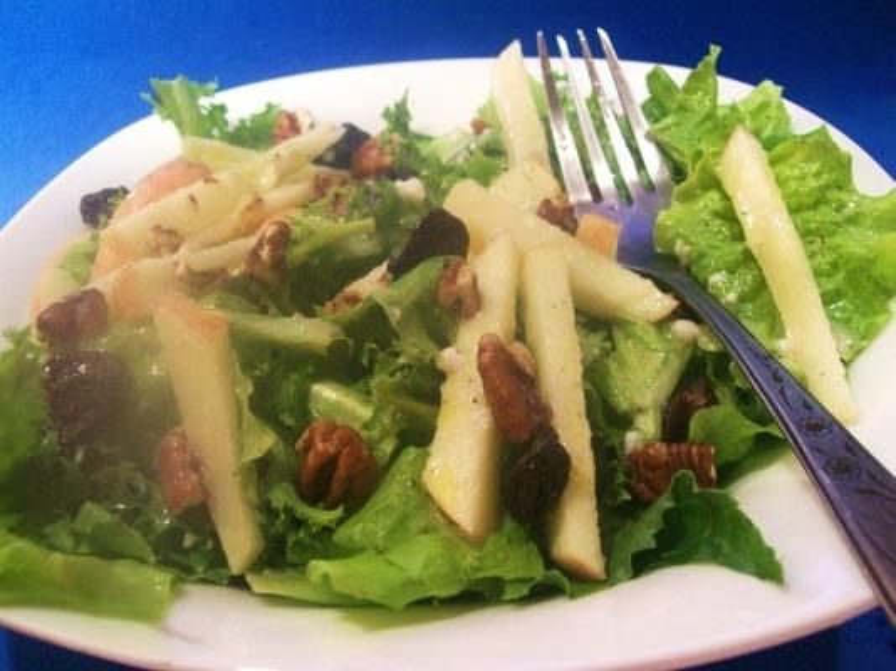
[INFO] farther item, the nut piece seen at column 509, row 391 vs the fork tine seen at column 562, row 135: The fork tine.
[INFO] depth to the green lettuce leaf seen at column 692, row 535: 242 mm.
[INFO] the pale apple flesh seen at column 210, row 418 ↔ the point at column 871, row 510 distance: 119 mm.
[INFO] the pale apple flesh seen at column 210, row 418 depth (from camera): 265 mm.
